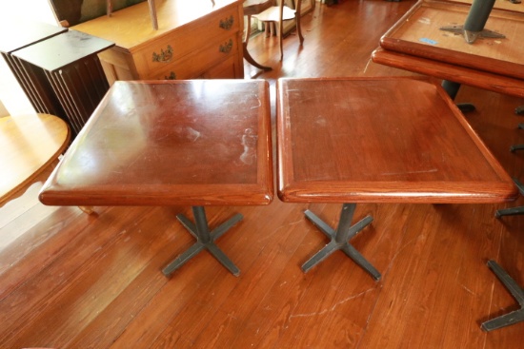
(1) How far away from the viewer does point [137, 48] sit?
Solution: About 1.85 meters
(2) Please tell me the depth of the wooden tabletop located at [380, 145] as seen from the camera.
Solution: About 1.23 meters
(3) Need depth of point [477, 181] from the camera.
Solution: About 1.13 meters
(4) Work out how far the table base foot located at [204, 241] is from the camera's viewpoint.
Solution: About 1.89 meters
